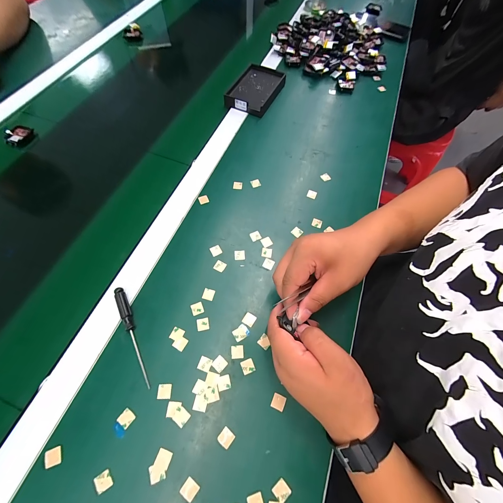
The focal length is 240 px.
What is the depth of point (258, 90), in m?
0.518
